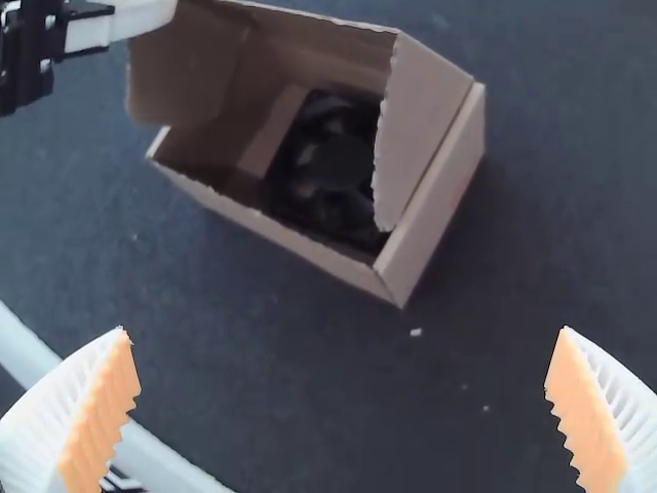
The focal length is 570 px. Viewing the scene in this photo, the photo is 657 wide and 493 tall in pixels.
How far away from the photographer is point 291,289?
38.8 centimetres

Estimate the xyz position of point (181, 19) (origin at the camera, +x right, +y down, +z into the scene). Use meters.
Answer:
(-0.093, -0.144, 0.300)

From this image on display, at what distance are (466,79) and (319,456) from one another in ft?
0.819

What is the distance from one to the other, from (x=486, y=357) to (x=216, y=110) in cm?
24.5

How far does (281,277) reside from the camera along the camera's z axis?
15.42 inches

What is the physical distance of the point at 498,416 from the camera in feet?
1.083

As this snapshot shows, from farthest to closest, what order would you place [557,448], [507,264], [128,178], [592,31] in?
[128,178] > [592,31] > [507,264] > [557,448]

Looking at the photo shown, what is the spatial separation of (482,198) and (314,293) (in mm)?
132

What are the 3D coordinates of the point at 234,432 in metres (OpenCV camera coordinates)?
(-0.070, 0.120, 0.368)

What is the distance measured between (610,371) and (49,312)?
45.2cm

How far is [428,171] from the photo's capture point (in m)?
0.297

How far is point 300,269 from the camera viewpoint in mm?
390

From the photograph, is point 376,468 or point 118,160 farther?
point 118,160

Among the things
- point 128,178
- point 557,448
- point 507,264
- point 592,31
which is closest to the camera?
point 557,448

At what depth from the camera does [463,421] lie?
33.5 centimetres

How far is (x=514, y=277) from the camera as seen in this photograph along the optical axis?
0.353 meters

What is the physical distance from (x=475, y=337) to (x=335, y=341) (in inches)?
3.62

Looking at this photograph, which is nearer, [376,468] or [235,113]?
[376,468]

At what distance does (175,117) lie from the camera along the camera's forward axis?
0.338 metres

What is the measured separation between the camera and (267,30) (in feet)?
1.159

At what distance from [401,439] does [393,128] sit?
19.3cm

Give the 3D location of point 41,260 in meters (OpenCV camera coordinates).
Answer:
(-0.271, 0.001, 0.454)
